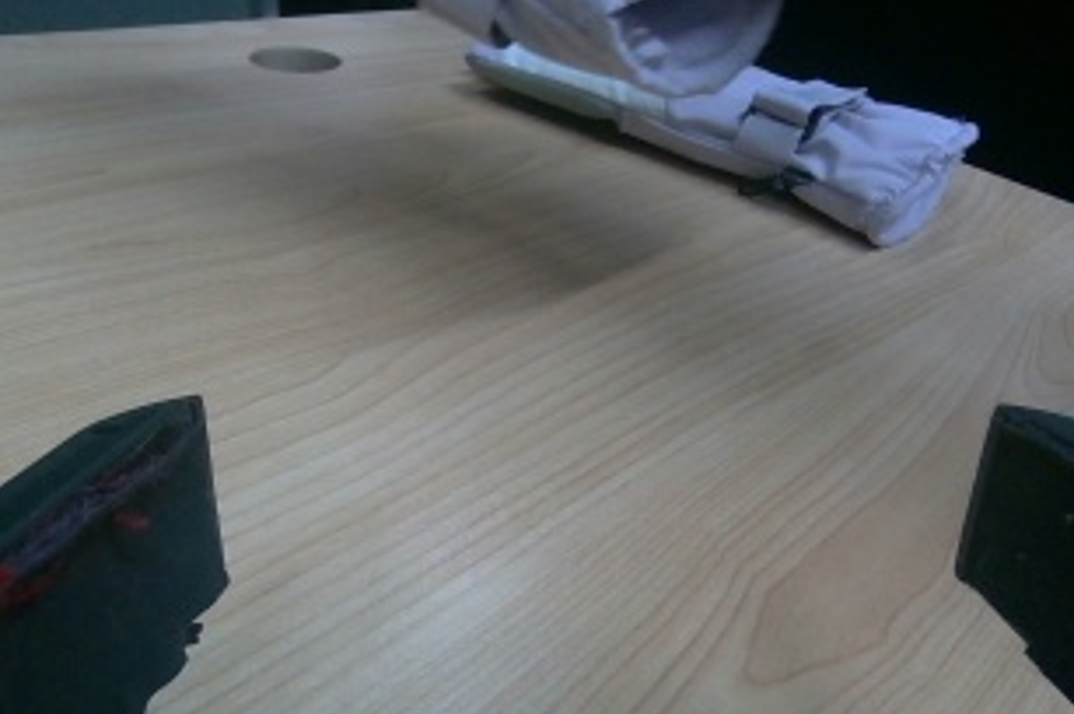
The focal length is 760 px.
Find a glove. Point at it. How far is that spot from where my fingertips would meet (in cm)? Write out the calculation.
Where the fingertips would meet: at (582, 453), depth ≈ 11.4 cm
Glove: at (858, 155), depth ≈ 31.2 cm
Forward = object depth - fingertip depth = 31.2 - 11.4 = 19.8 cm
Right of the fingertips ≈ 13.1 cm
Down from the fingertips ≈ -11.0 cm
Total distance = √(forward² + right² + down²) = √(19.8² + 13.1² + (-11.0)²) = 26.2 cm
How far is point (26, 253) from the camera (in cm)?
23.5
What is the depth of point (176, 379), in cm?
19.6
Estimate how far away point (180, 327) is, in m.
0.215
